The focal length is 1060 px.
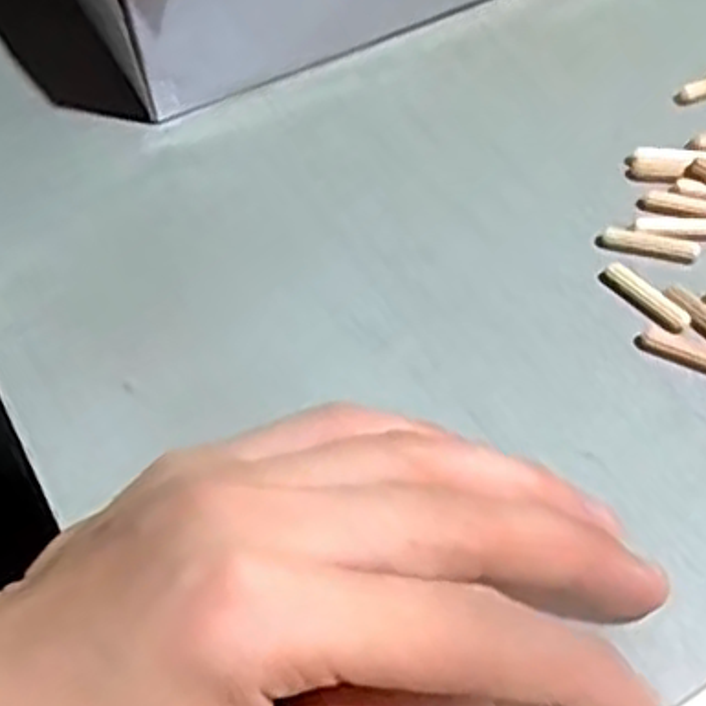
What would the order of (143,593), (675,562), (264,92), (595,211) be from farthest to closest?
(264,92) → (595,211) → (675,562) → (143,593)

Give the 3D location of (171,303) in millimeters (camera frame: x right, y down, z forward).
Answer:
(-53, -15, 314)

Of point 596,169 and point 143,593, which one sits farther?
point 596,169

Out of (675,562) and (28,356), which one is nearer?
(675,562)

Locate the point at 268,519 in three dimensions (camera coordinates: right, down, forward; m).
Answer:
(-0.017, 0.033, 0.216)

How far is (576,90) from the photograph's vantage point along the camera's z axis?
363 millimetres

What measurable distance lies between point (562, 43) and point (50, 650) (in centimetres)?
27.3

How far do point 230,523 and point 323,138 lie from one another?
174mm

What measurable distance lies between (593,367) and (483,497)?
0.243 ft

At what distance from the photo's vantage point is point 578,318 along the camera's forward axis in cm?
30.7

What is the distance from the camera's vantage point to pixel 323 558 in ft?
0.705

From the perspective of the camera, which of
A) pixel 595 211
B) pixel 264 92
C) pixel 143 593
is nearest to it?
pixel 143 593

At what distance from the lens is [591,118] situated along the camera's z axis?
354mm

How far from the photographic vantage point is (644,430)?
28.6 cm

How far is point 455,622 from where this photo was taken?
0.702ft

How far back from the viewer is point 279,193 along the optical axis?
0.336m

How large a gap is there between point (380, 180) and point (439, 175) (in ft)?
0.063

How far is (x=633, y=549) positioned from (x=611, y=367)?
2.42 inches

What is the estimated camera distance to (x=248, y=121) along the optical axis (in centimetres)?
36.0

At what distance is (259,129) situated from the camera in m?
0.356

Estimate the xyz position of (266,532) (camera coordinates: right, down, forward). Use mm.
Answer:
(-17, 35, 213)

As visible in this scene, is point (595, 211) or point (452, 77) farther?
point (452, 77)

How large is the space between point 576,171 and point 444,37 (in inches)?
3.19
